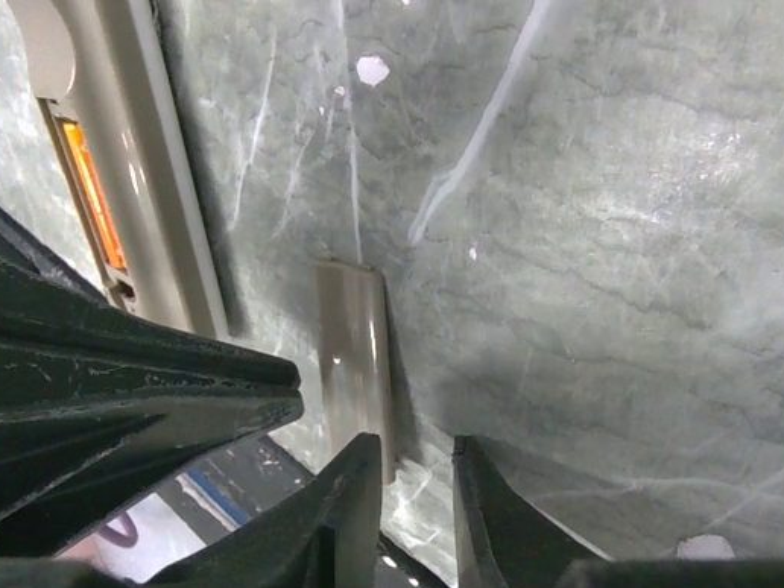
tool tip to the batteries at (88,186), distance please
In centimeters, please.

12.1

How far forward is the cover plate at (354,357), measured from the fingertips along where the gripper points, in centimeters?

2.2

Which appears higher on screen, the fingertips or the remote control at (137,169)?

the remote control at (137,169)

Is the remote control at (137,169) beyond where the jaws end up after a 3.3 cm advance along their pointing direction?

yes

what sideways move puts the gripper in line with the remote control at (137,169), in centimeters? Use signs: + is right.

-7.2

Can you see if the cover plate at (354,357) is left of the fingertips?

yes

